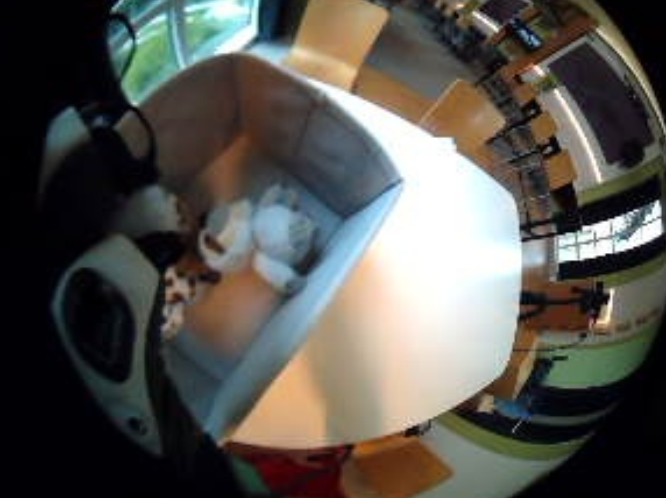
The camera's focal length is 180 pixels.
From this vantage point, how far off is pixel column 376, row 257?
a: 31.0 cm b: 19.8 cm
a
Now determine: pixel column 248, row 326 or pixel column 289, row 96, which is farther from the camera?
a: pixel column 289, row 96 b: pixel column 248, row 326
b
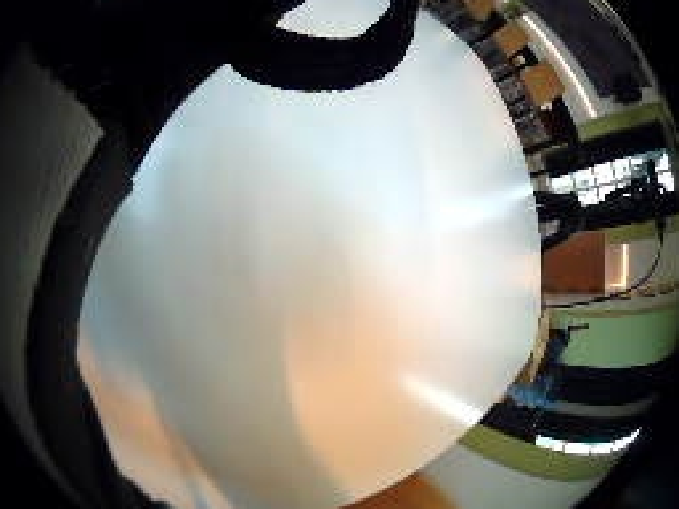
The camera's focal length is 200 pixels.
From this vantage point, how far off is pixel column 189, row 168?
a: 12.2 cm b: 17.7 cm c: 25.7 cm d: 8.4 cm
d
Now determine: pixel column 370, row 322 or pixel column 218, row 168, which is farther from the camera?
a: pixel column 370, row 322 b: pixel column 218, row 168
a
